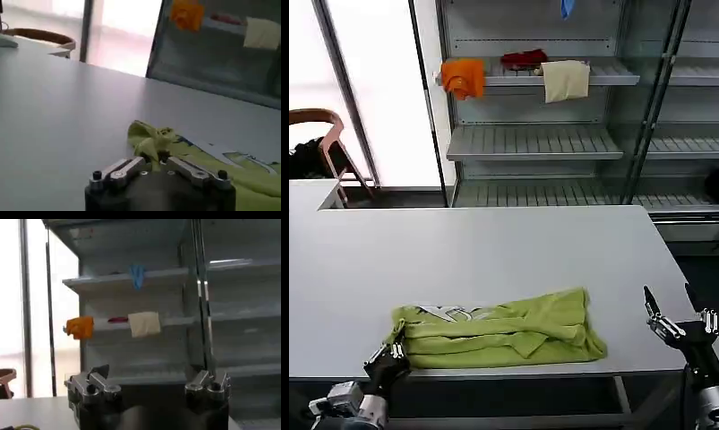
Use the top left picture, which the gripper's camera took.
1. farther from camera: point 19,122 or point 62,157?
The farther one is point 19,122.
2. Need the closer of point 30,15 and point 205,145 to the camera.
Point 205,145 is nearer the lens.
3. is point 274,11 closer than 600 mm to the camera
No
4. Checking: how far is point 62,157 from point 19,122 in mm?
Around 96 mm, point to point.
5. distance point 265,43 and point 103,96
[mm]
Straight line: 1071 mm.
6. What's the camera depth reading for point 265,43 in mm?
1059 mm.
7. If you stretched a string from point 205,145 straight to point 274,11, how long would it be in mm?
Approximately 1527 mm.
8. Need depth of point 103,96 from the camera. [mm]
Estimated at 413 mm.
